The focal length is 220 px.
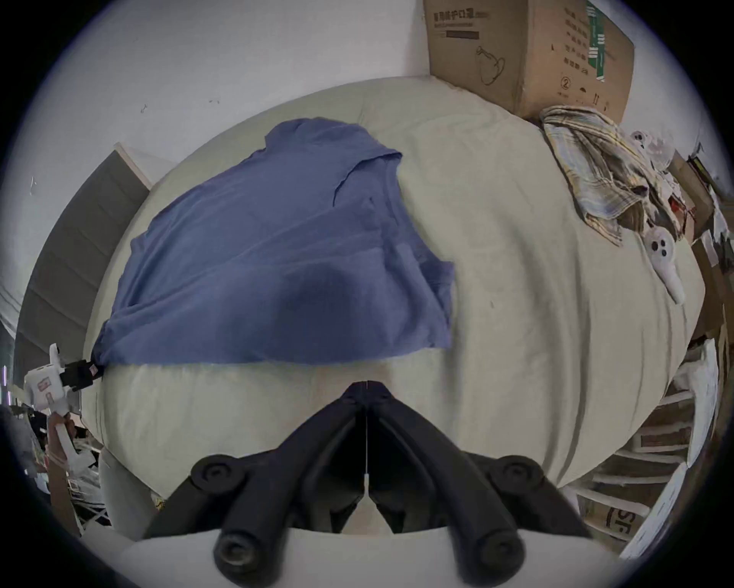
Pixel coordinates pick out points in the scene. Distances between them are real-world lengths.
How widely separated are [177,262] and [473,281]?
0.397 m

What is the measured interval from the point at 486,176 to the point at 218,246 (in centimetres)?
35.3

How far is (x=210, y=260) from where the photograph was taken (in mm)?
232

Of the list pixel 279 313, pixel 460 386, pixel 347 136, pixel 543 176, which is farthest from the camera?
pixel 347 136

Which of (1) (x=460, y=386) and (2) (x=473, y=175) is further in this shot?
(2) (x=473, y=175)

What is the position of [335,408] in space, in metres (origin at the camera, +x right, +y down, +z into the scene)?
(-0.013, 0.048, 0.083)

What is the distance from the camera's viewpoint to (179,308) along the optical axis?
0.204m

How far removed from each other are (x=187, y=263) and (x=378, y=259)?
27.7cm

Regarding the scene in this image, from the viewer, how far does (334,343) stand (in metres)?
0.160

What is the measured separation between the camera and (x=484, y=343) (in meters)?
0.140

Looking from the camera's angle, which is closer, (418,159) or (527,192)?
(527,192)

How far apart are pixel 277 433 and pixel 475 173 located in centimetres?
34.2

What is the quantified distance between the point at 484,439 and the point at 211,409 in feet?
0.776

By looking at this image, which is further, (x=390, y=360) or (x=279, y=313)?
(x=279, y=313)

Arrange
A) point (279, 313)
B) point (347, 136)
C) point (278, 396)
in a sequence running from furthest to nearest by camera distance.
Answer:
1. point (347, 136)
2. point (279, 313)
3. point (278, 396)

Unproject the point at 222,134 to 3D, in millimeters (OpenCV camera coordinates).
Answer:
(-626, -694, 631)

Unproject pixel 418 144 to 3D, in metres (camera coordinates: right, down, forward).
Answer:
(0.076, -0.220, 0.265)

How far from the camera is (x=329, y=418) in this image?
2.98 inches

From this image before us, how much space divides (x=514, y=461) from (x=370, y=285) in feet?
0.485

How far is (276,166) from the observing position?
1.001 feet

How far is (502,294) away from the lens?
153 millimetres

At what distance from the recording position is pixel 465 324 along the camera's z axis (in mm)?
149

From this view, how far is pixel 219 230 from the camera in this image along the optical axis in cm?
25.7
